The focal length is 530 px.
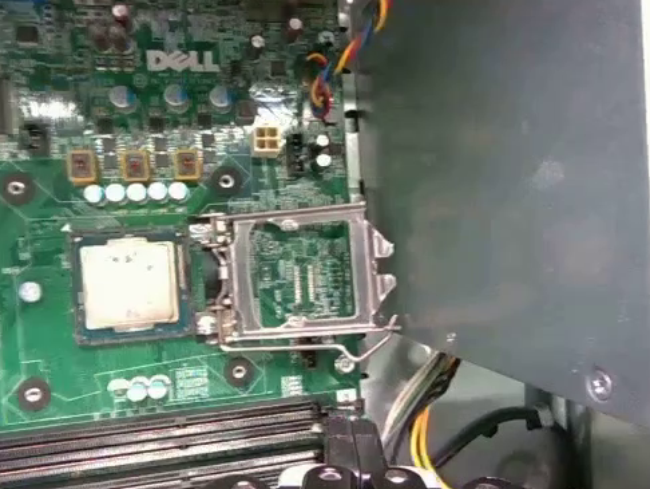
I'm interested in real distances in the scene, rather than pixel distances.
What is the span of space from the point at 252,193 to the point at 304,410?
90 millimetres

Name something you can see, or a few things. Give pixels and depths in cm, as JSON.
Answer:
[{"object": "cpu", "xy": [131, 282], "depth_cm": 19.5}, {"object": "grey power supply box", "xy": [503, 142], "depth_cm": 12.7}]

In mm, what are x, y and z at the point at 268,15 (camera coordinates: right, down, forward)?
(-23, -90, 214)

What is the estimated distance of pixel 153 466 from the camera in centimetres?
19.9

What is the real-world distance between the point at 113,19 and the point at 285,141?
0.255 ft

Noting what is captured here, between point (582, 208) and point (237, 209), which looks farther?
point (237, 209)

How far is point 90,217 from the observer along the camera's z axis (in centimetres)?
19.8

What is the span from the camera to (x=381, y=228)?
0.211m

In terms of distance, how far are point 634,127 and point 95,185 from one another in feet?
0.573

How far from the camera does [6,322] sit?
0.623 ft

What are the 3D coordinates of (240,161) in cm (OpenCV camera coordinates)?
(-3.4, -3.3, 21.2)

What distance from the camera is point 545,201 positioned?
113mm

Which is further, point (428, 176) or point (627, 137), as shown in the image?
point (428, 176)

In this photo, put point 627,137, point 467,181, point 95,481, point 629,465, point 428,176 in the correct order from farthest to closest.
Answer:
1. point 629,465
2. point 95,481
3. point 428,176
4. point 467,181
5. point 627,137

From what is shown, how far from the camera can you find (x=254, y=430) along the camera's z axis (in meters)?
0.207

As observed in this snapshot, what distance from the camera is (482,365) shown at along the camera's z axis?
141 millimetres

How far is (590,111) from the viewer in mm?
99

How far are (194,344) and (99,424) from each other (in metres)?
0.045
